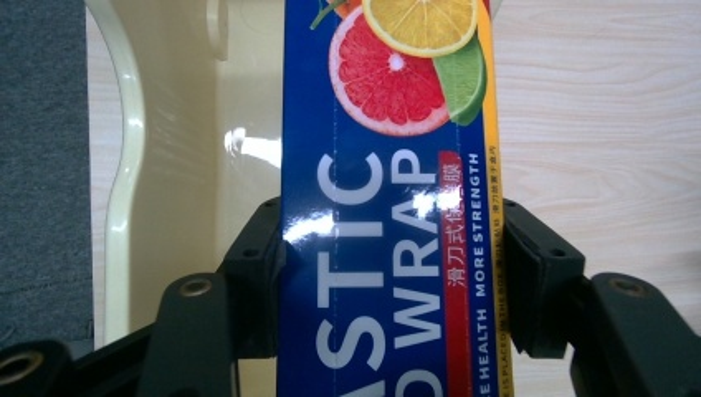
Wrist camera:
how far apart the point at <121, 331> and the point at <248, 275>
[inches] The estimated distance from the point at <248, 275> to the point at <121, 331> is 5.0 inches.
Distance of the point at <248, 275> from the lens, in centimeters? Seen from the camera, the point at <248, 275> lies at a depth of 7.1 centimeters.
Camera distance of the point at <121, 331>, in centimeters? The distance between the lens and the point at <121, 331> is 15.7 centimeters.
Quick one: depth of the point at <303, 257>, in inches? The camera is separated from the point at <303, 257> by 3.2 inches.
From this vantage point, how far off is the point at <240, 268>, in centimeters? The point at <240, 268> appears at a camera distance of 7.1 centimeters.
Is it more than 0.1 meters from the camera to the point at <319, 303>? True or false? false
